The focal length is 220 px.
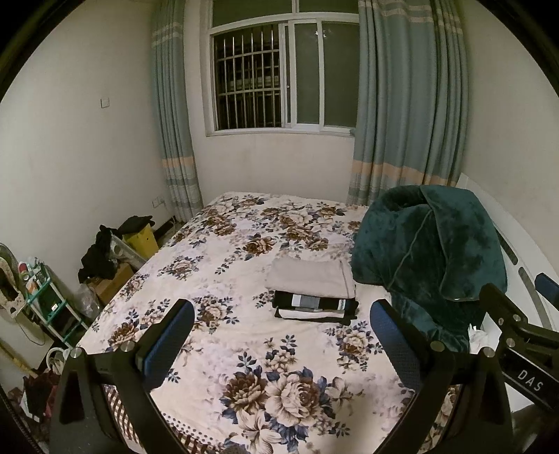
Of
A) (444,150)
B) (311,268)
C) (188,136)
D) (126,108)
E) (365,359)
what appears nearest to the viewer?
(365,359)

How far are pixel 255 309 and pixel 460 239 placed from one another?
0.921 m

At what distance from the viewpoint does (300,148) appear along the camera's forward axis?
158.9cm

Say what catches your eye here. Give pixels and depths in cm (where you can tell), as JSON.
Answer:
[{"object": "beige garment", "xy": [311, 279], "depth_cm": 75.5}, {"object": "floral bedspread", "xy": [244, 349], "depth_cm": 66.7}, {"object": "dark green plush blanket", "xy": [429, 251], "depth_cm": 77.0}, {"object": "green rack", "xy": [45, 300]}]

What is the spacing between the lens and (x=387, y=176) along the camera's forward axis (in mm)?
1400

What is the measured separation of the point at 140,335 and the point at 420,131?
1963 mm

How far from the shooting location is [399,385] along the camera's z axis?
511 millimetres

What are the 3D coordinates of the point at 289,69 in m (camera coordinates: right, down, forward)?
(0.081, -1.350, 1.329)

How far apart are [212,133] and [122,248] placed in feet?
4.296

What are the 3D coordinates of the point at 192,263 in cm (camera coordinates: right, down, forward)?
(-44.9, 13.5, 103.9)

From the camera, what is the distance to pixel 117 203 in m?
1.563

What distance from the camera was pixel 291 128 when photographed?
1588 mm

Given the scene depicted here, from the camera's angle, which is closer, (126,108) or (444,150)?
(444,150)

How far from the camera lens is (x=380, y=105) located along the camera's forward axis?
1.117 metres

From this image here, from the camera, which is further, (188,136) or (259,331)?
(188,136)

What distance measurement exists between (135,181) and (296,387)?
2129 millimetres

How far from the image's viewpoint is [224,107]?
1.757 m

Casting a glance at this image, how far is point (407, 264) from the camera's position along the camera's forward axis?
78.4 centimetres
